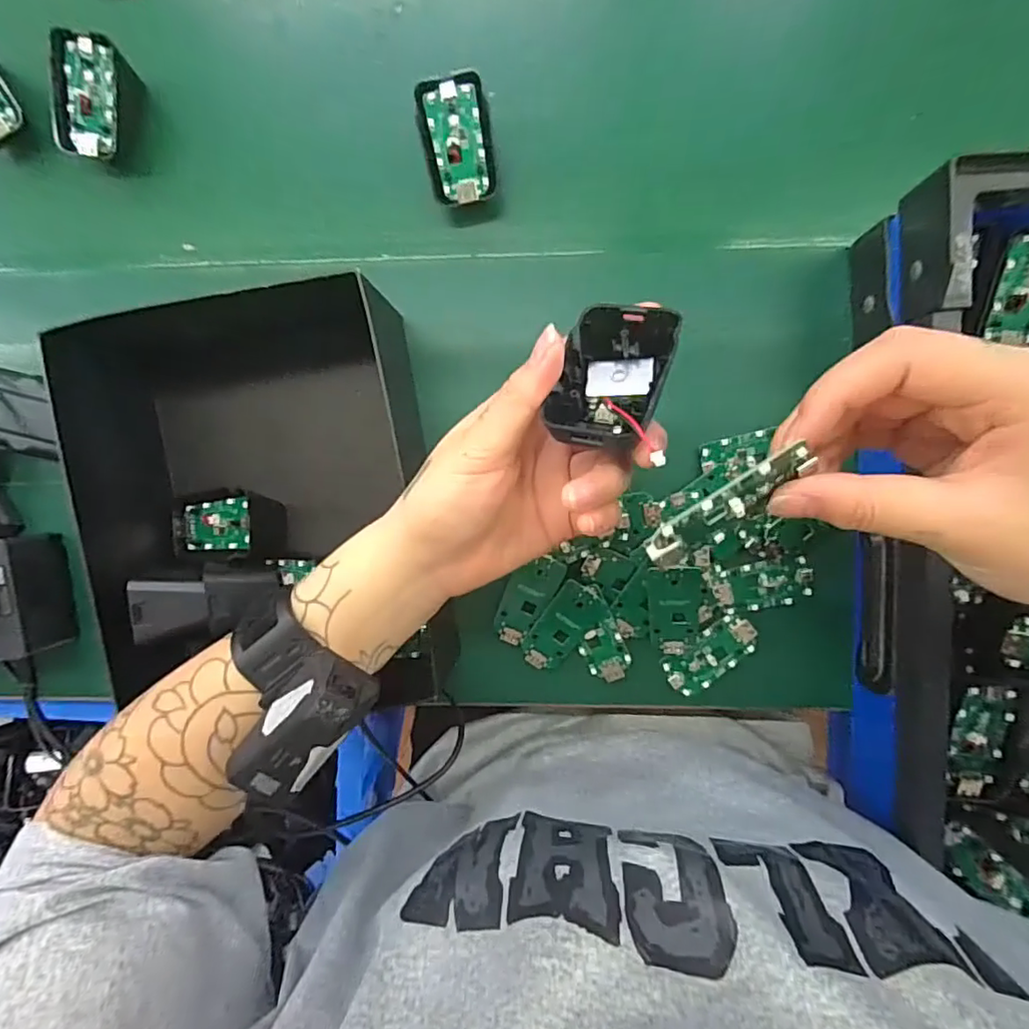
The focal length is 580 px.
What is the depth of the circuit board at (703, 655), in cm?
38.0
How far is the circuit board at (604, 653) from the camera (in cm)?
38.3
